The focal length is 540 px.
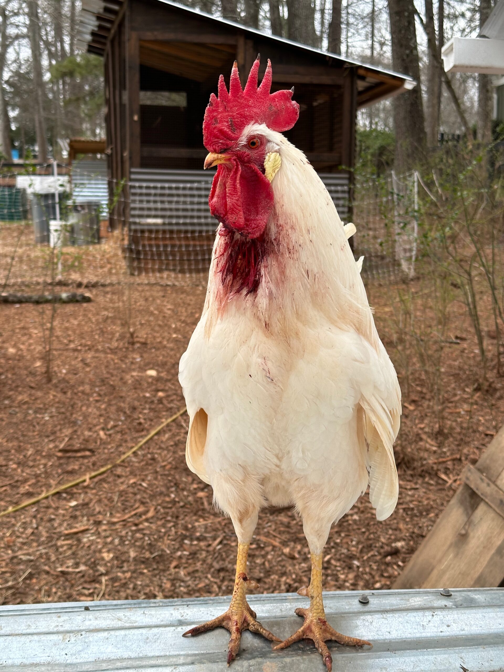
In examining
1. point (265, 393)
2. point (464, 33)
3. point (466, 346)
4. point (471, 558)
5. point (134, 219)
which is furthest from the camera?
point (134, 219)

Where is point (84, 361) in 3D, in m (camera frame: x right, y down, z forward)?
(-1.79, 0.27, 5.77)

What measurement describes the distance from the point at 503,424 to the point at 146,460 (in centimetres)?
255

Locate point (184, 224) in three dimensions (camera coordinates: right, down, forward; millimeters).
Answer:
(-1207, -1997, 9688)

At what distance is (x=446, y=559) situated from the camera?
8.95ft

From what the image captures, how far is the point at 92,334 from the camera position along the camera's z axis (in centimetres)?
655

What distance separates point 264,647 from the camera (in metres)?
1.90

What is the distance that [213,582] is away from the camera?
3.13 meters

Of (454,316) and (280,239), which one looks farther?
(454,316)

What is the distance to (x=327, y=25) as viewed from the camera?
4.21 metres

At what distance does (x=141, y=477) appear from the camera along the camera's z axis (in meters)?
4.00

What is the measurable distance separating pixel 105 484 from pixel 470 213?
447 cm

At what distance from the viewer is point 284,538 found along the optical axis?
11.6 ft

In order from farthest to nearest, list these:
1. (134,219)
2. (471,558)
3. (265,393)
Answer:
(134,219)
(471,558)
(265,393)

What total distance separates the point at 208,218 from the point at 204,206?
0.71ft

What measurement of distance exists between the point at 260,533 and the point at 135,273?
21.5ft

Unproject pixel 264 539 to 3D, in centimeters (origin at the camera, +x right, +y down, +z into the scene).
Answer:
(8, 133, 352)

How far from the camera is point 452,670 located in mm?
1734

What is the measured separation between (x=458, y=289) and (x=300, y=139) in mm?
6878

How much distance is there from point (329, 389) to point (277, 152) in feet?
2.40

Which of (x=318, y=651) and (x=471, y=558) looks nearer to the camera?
(x=318, y=651)

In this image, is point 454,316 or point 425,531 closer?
point 425,531

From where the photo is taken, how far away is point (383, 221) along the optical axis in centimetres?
724
